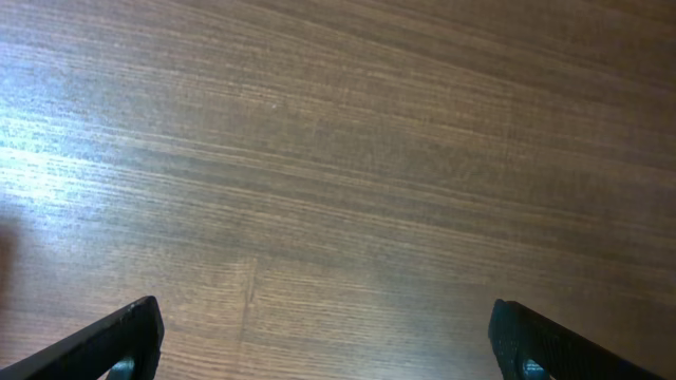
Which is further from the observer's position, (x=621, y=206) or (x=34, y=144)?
(x=621, y=206)

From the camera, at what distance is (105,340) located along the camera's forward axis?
69 millimetres

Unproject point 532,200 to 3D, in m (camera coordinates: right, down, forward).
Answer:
(0.147, 0.008, 0.252)

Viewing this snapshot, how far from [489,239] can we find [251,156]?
178 mm

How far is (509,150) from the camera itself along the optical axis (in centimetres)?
25.2

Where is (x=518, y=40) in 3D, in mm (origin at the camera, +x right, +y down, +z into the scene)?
(139, -112, 257)

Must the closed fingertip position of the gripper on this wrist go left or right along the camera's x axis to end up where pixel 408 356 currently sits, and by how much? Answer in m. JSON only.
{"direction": "right", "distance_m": 0.051}

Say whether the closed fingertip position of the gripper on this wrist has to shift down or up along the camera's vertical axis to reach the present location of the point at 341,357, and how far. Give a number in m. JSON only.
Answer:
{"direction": "down", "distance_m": 0.079}

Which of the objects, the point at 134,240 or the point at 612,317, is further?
the point at 612,317

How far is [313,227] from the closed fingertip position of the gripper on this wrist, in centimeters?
13.7

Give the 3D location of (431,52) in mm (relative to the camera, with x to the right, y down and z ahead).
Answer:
(70, -99, 248)

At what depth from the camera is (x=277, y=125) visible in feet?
0.759

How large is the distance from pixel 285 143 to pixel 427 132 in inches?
3.95

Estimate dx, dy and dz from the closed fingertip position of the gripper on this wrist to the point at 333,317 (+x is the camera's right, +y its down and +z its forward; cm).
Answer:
(-0.1, 5.2, 13.5)

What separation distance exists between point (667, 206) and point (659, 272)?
2.06 inches

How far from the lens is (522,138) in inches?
9.98

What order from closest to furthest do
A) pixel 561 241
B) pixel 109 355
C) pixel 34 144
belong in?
1. pixel 109 355
2. pixel 34 144
3. pixel 561 241

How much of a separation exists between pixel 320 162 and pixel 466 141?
0.107 meters

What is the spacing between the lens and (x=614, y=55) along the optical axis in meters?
0.267

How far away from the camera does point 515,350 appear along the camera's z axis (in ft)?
0.276

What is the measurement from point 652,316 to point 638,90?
17.6 centimetres

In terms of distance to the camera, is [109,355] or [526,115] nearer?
[109,355]

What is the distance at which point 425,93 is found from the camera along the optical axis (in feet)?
0.805

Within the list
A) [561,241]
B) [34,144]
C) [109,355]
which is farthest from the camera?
[561,241]

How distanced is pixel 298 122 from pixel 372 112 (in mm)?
52

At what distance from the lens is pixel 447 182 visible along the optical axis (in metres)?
0.244

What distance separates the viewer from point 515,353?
0.277 ft
